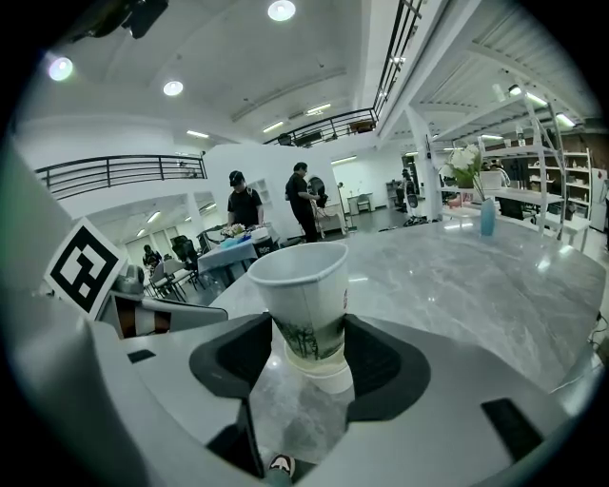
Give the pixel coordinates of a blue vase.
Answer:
(488,216)

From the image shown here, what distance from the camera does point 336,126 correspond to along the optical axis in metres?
4.096

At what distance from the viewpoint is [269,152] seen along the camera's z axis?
331.4cm

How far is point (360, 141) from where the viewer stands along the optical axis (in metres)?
4.005

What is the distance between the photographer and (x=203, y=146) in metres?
4.519

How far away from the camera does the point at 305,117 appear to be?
5885 mm

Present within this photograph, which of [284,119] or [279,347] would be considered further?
[284,119]

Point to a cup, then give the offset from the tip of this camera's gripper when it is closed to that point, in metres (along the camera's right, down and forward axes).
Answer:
(304,290), offset (0.005, -0.032, -0.040)

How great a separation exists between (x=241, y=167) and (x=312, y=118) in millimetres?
5393

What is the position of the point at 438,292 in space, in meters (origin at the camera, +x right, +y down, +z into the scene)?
(0.246, 0.087, 0.209)

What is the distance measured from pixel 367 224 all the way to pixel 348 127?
3647 millimetres

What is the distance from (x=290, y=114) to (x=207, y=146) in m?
4.349

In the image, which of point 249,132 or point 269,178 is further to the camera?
point 249,132

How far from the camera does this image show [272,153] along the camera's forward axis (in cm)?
331.6

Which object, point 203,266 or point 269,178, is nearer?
point 203,266

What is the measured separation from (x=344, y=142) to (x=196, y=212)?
521.6 cm

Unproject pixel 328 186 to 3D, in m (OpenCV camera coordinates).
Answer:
(0.514, -1.485, 3.397)

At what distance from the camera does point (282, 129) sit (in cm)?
624.1

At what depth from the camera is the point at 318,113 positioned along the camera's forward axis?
5.721 m
